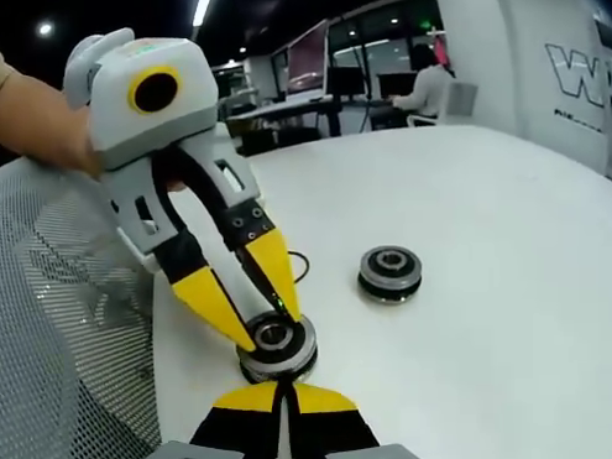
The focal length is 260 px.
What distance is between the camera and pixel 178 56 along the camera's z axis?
9.9cm

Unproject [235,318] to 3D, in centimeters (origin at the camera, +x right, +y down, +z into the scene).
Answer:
(-3.2, 4.1, 11.3)

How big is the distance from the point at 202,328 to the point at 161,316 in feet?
0.14

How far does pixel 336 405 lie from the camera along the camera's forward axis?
0.253 feet

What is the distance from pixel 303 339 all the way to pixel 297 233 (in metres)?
0.14

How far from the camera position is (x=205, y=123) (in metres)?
0.14

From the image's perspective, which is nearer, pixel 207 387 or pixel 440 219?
pixel 207 387

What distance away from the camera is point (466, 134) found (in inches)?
25.48

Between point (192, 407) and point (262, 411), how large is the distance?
0.07m

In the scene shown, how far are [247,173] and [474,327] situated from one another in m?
0.16

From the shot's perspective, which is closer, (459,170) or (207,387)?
(207,387)

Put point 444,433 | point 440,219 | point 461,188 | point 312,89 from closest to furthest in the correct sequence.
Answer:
point 444,433 → point 440,219 → point 461,188 → point 312,89

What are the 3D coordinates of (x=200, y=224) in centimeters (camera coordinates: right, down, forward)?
(-12.4, -0.7, 29.2)

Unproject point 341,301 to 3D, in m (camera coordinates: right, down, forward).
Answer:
(0.024, 0.046, 0.164)

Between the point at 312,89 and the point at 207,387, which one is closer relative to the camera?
the point at 207,387

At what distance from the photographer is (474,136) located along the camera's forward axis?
62.5 centimetres

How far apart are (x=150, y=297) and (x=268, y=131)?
2777 millimetres

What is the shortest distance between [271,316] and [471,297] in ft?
0.43

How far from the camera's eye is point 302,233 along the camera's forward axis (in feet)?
0.80

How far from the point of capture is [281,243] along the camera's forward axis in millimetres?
133

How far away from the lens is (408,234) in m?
0.22

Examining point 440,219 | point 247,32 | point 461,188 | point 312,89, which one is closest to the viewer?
point 440,219

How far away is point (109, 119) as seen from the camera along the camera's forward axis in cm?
9.1
